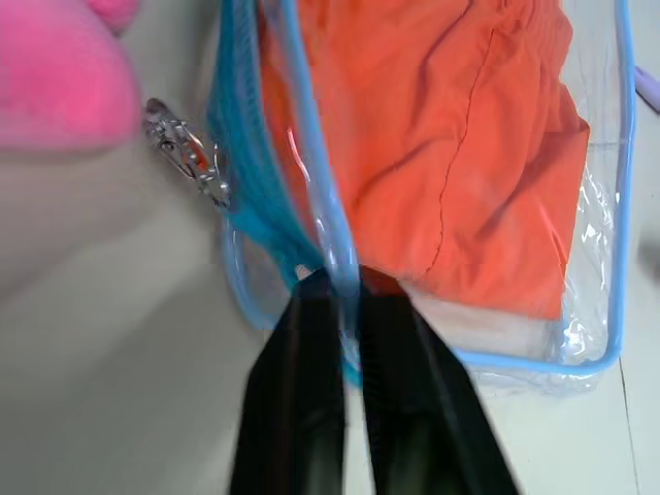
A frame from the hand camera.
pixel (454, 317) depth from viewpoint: 0.181 m
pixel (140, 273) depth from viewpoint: 0.114 m
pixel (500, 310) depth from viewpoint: 0.185 m
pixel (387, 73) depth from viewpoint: 0.148 m
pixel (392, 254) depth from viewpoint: 0.137 m
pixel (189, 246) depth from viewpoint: 0.121 m
